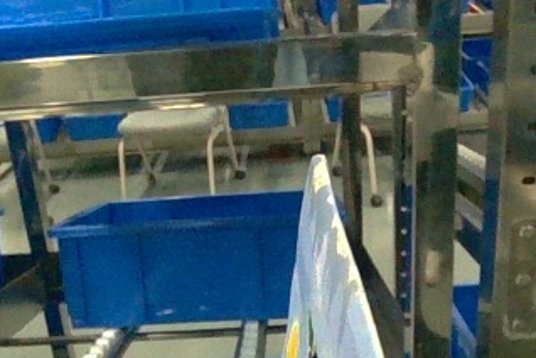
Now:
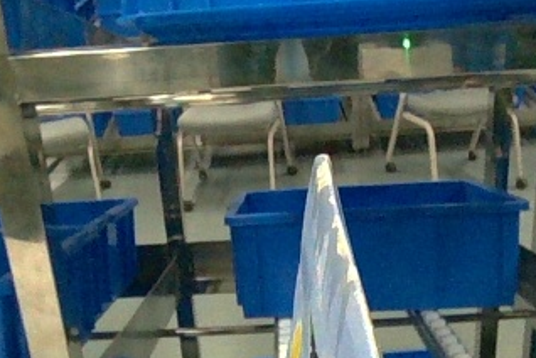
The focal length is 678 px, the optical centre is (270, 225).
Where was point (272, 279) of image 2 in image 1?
[96, 290]
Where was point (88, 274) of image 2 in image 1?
out of view
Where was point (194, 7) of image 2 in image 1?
out of view
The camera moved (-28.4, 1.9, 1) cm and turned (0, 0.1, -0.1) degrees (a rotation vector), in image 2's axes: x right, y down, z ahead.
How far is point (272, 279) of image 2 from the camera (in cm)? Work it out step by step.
In image 1: (96, 290)
Lens distortion: small
Corrected for the turn = (96, 290) rotated by (0, -0.1, 0.1) degrees = (95, 290)
Parallax in x = 95 - 272 = -177 px
Pixels from centre = 95 - 270 = -175 px
Depth = (focal length * move right - pixels from centre * move ahead) / parallax = (678 * (-28.4) - (-175) * 1) / (-177) = (-19255.2 - (-175)) / (-177) = -19080.2 / (-177) = 107.8 cm
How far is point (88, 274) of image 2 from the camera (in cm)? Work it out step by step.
In image 1: out of view, so can't triangulate
Depth by eye ~ 104.8 cm
